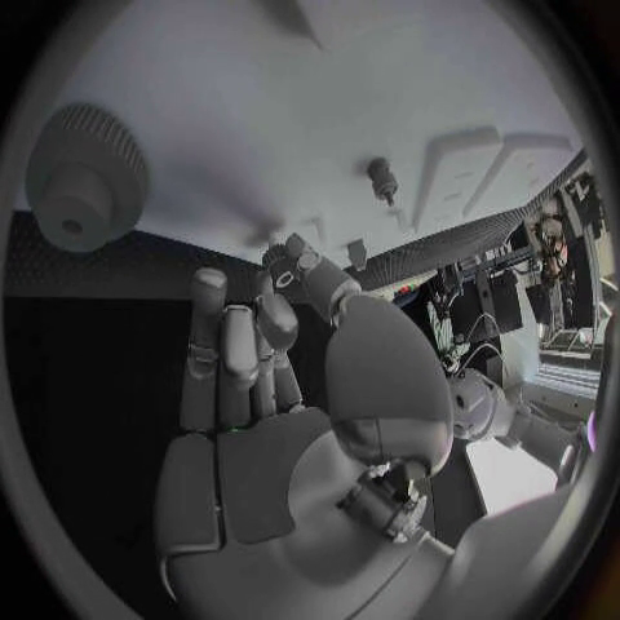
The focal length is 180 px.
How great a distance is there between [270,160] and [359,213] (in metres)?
0.086

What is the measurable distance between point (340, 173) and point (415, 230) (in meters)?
0.133

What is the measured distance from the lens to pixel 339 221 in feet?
0.443

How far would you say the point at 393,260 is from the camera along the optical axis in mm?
305

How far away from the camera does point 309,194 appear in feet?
0.322

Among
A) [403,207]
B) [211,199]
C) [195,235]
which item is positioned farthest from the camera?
[403,207]

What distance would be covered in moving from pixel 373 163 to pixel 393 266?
1.046ft

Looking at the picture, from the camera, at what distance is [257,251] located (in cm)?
15.0

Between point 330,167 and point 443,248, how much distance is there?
13.83 inches

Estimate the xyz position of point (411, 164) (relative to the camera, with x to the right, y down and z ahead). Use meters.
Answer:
(0.066, -0.072, 0.082)

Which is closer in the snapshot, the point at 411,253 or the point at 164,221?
the point at 164,221

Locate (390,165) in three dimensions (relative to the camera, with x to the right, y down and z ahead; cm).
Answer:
(5.1, -6.9, 8.3)

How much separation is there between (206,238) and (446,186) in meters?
0.180

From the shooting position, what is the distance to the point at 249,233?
121 mm

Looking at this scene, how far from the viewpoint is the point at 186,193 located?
0.068 metres

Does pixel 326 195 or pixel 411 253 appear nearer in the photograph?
pixel 326 195

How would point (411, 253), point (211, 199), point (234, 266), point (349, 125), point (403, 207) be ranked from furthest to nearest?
point (411, 253), point (234, 266), point (403, 207), point (211, 199), point (349, 125)

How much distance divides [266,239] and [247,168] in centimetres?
6.6

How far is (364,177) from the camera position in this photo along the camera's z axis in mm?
91

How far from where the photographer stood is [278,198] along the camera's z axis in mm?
95

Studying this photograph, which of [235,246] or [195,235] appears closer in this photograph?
[195,235]

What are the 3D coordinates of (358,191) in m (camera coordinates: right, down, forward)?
(0.036, -0.063, 0.103)

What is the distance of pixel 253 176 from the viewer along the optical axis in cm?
7.5
